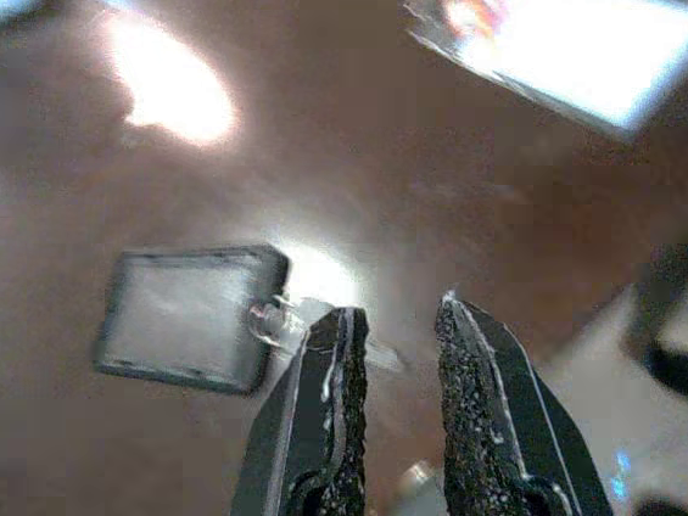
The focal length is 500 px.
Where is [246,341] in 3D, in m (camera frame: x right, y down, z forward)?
(-0.044, 0.037, 0.223)

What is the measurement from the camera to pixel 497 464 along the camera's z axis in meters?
0.068

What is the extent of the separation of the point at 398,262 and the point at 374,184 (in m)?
0.042

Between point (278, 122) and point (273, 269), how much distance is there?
0.294 ft

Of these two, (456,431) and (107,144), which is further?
(107,144)

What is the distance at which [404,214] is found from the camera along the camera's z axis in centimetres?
22.0

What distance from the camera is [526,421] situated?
0.232 ft

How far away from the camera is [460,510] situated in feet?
0.265

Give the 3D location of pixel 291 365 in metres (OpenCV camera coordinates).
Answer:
(-0.009, 0.019, 0.087)

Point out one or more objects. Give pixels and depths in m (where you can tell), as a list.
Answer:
- clear tag (272, 321)
- phone (186, 317): 0.246 m

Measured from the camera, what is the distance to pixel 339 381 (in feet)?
0.266

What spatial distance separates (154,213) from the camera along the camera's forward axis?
0.285 metres

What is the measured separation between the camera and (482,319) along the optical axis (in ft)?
0.315

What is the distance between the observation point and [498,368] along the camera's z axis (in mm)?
81

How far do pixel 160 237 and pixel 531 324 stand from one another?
0.197m

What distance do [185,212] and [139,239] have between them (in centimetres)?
3.3

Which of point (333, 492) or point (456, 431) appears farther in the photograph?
point (456, 431)

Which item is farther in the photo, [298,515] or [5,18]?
[5,18]
